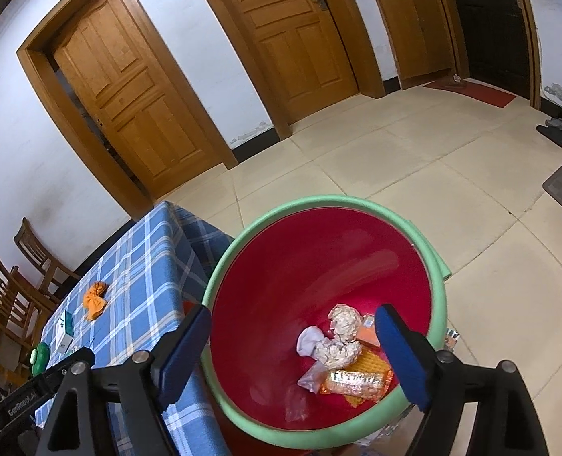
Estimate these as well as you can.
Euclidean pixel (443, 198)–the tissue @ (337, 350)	2.7 feet
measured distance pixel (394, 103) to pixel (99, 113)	7.7 feet
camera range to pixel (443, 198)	2.7 feet
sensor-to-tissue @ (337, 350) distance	1.1 feet
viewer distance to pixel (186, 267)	1.4 feet
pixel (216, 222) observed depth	4.5 feet
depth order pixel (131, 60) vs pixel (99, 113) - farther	pixel (99, 113)
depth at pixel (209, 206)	5.0 feet
